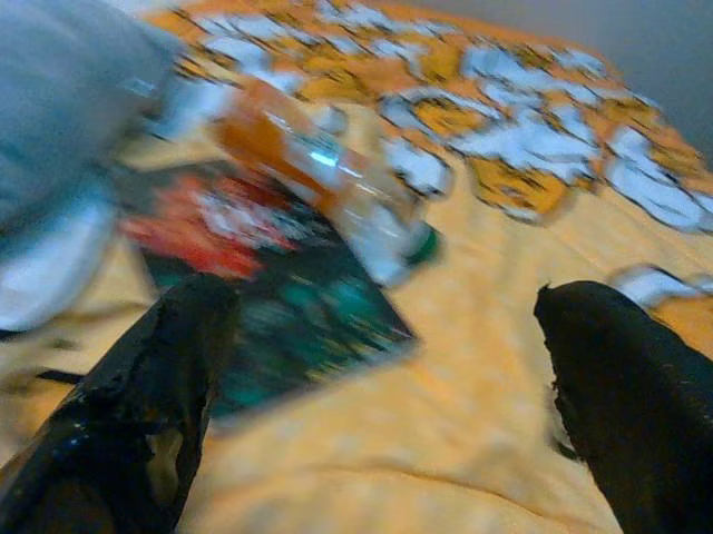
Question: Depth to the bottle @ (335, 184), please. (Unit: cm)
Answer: around 32.9 cm

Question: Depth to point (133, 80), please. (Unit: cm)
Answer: around 33.3 cm

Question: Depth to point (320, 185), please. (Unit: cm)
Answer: around 32.8 cm

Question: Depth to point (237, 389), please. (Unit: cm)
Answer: around 23.8 cm

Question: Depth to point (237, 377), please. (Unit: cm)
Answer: around 24.3 cm

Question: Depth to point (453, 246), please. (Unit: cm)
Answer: around 37.8 cm

